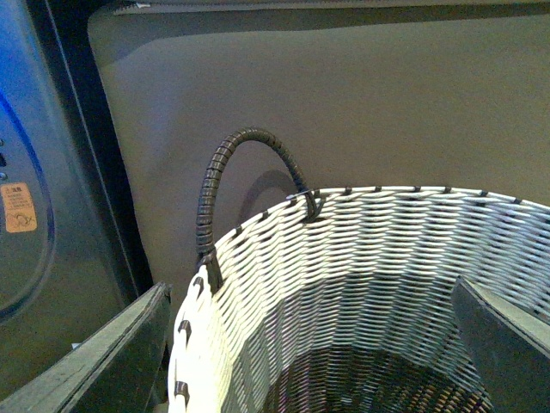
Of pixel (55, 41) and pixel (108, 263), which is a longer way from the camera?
pixel (108, 263)
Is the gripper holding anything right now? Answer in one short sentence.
No, the gripper's jaws look open and nothing is held between them.
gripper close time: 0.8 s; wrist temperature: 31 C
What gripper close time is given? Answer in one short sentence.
The gripper close time is 0.8 s.
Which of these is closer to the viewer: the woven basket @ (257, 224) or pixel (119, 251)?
the woven basket @ (257, 224)
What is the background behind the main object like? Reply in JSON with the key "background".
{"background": "a plain, smooth grey-brown panel or wall"}
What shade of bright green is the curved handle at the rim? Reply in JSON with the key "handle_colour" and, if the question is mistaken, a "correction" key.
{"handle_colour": "black or dark grey", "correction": "The curved handle is not green; it is black or dark grey."}
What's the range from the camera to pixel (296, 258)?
approx. 36.4 centimeters
